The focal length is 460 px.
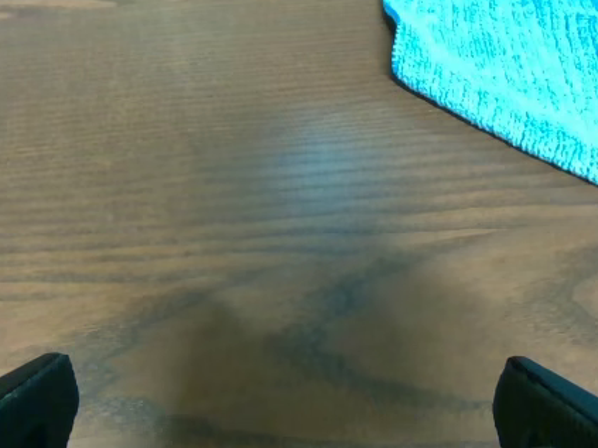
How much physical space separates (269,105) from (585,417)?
20.2cm

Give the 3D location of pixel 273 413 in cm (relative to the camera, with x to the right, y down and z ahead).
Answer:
(-1.0, 7.3, 17.7)

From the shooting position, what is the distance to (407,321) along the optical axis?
0.20m

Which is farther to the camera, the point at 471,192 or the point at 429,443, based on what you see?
the point at 471,192

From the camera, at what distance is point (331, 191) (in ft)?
0.72

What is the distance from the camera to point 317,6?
27.4 cm

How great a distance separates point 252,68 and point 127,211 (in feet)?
0.34

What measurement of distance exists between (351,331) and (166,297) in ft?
0.26

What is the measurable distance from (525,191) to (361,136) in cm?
8.3

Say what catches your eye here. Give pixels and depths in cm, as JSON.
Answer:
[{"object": "cloth", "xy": [574, 89], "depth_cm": 25.1}]

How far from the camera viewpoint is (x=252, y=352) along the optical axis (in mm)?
187

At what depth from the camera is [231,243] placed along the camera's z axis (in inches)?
8.11

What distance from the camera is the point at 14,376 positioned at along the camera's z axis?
78 millimetres

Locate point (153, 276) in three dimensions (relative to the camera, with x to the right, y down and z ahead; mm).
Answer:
(-64, 23, 198)

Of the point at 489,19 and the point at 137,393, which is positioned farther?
the point at 489,19

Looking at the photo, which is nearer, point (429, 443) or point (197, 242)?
point (429, 443)

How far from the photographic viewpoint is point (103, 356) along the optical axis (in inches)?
7.20

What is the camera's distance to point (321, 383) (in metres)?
0.18
